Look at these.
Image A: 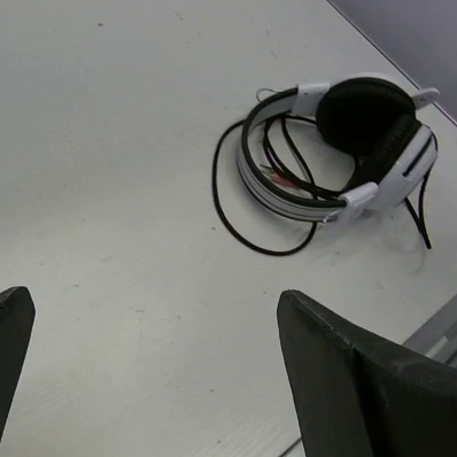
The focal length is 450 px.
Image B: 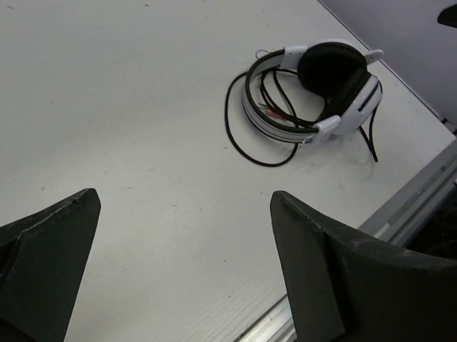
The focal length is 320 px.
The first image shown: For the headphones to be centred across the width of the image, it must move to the left.
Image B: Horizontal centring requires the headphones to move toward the left.
